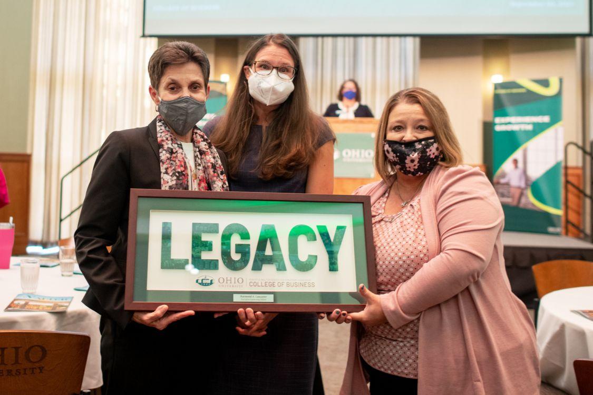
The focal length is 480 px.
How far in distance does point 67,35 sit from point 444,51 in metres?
6.50

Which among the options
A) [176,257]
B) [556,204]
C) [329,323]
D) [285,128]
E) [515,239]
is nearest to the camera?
[176,257]

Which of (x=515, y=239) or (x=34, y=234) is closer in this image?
(x=515, y=239)

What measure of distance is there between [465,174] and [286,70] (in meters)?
0.71

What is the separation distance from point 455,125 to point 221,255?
25.5 ft

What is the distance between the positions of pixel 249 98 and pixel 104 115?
23.9 ft

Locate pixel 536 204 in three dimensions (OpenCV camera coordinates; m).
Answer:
(3.58, 0.10, 7.12)

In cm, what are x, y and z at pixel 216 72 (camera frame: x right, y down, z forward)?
(-143, -223, 851)

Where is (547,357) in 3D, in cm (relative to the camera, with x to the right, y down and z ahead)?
(140, 89, 266)

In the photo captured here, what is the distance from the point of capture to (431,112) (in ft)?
4.70

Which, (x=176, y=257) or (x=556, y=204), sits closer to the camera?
(x=176, y=257)

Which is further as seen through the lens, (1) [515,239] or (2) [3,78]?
(2) [3,78]

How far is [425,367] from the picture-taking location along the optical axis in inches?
50.1

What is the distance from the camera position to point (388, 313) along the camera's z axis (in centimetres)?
129

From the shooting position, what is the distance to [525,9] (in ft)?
22.6

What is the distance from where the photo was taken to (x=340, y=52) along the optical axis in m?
8.40

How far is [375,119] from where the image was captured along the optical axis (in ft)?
18.7

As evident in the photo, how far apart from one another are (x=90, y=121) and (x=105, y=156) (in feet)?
25.1

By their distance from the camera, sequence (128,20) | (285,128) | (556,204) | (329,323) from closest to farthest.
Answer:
(285,128) < (329,323) < (556,204) < (128,20)

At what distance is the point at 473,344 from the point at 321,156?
765 millimetres

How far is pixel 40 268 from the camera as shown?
275 centimetres

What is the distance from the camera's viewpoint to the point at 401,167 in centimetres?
147

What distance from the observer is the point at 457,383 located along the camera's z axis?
126cm
